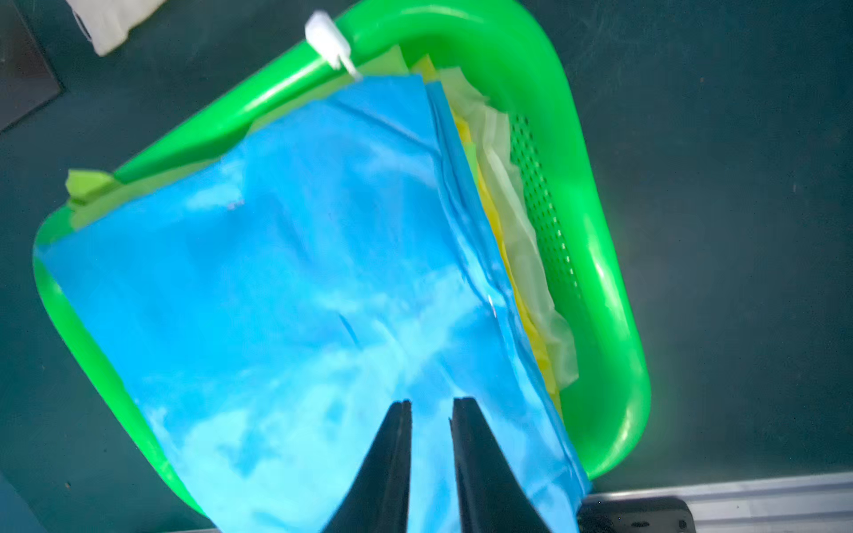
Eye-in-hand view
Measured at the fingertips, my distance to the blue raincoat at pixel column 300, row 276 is 9 centimeters.
